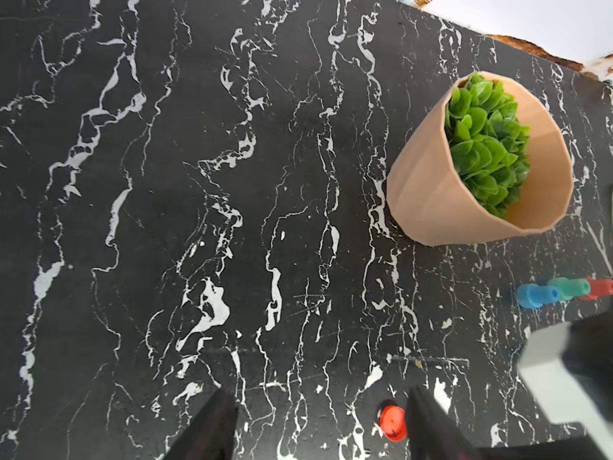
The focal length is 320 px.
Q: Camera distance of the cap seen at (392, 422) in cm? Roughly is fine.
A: approx. 29 cm
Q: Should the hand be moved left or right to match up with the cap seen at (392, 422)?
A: right
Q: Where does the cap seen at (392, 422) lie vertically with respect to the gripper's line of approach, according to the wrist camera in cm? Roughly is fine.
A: down: 19 cm
